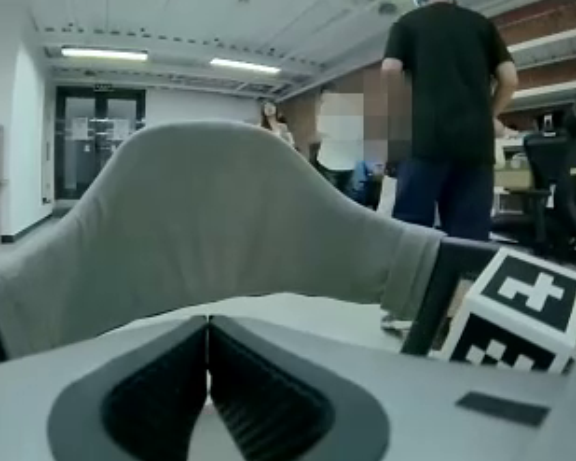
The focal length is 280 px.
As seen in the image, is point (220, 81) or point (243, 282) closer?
point (243, 282)

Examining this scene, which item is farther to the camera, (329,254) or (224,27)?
(224,27)

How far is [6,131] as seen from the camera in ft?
5.891

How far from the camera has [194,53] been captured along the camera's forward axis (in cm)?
353.0

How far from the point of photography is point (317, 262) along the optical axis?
1.358ft

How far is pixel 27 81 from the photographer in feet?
6.802

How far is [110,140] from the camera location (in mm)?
3681

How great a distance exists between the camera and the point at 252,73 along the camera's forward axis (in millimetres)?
4315

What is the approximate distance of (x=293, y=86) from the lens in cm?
481.5

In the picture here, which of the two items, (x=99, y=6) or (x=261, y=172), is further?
(x=99, y=6)

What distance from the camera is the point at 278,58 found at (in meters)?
4.275

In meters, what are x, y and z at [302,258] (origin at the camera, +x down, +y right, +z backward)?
(0.040, 0.021, -0.413)

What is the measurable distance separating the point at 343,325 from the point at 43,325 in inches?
57.66

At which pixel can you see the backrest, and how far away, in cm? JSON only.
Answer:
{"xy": [219, 200], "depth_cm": 38.1}

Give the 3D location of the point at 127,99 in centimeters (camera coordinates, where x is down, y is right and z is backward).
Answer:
(-211.7, -254.1, -370.0)

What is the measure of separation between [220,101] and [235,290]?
4.873 meters

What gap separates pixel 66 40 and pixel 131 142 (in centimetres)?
420.5

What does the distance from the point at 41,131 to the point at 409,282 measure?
465.5 centimetres
